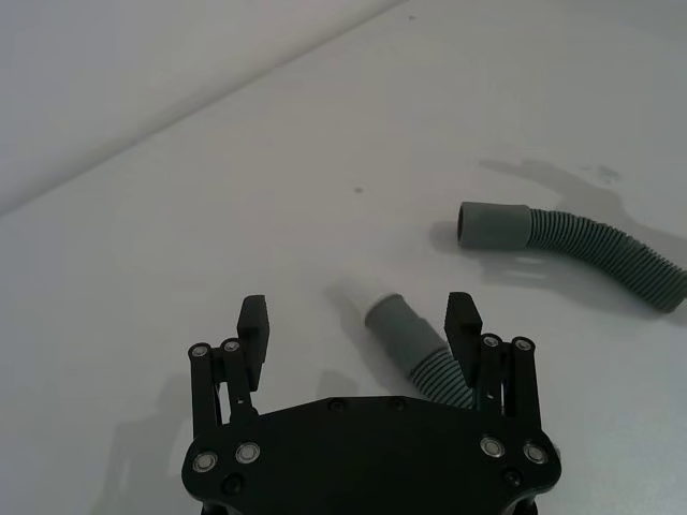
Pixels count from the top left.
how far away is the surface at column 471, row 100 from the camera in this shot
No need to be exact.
In camera coordinates, the surface at column 471, row 100 has a depth of 15 inches.
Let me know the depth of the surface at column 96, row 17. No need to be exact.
Measured from the camera, the surface at column 96, row 17 is 11 inches away.
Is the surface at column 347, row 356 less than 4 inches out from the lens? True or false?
False
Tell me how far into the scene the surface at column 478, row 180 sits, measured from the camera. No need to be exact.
The z-distance from the camera to the surface at column 478, row 180 is 12 inches.
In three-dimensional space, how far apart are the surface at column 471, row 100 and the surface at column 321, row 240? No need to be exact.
Measured point to point, the surface at column 471, row 100 and the surface at column 321, row 240 are 8 inches apart.
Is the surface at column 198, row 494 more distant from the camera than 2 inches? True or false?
True
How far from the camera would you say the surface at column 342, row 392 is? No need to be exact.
From where the picture was taken, the surface at column 342, row 392 is about 9 inches away.
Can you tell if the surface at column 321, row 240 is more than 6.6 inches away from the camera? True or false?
True
